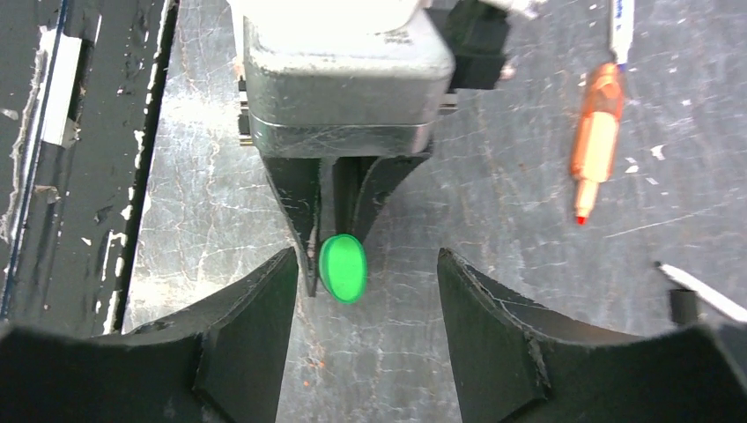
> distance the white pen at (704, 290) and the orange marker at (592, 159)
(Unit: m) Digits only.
0.125
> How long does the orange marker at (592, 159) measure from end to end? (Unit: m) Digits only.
0.117
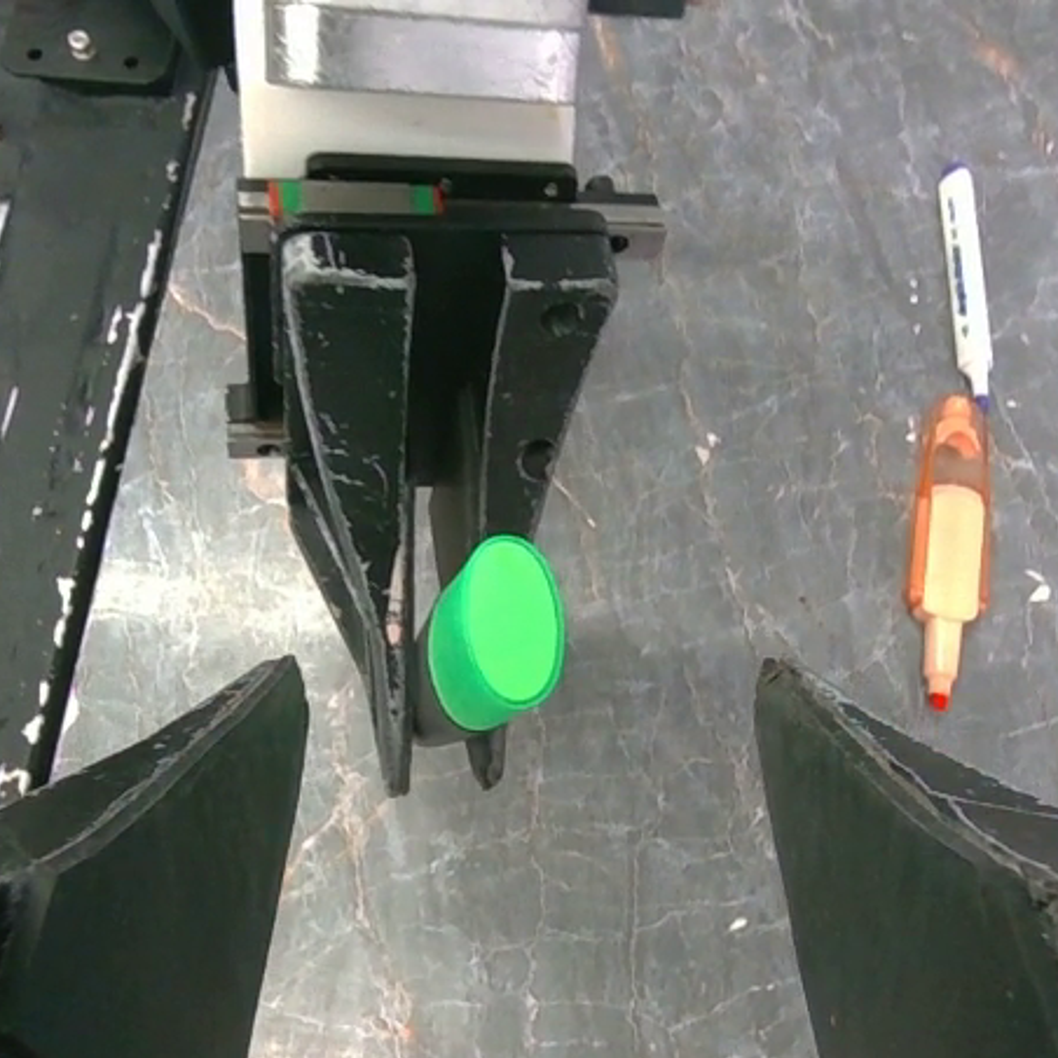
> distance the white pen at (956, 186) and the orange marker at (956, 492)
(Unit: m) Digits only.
0.141
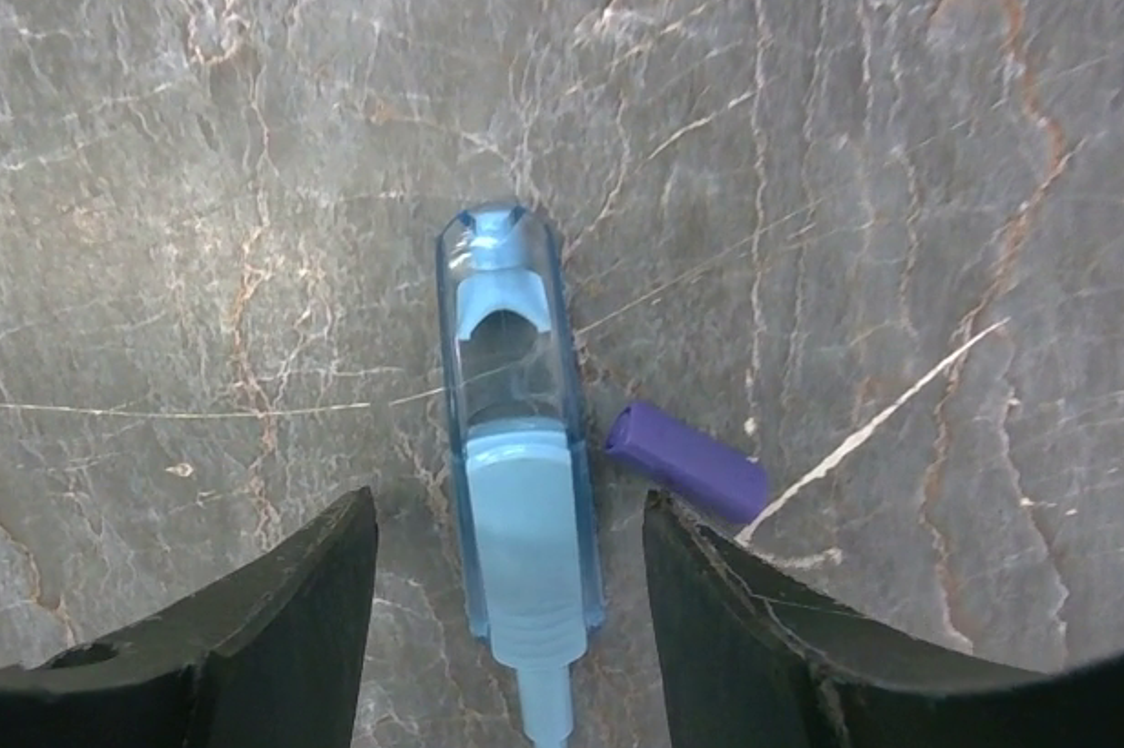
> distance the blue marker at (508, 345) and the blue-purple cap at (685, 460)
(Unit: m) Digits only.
0.040
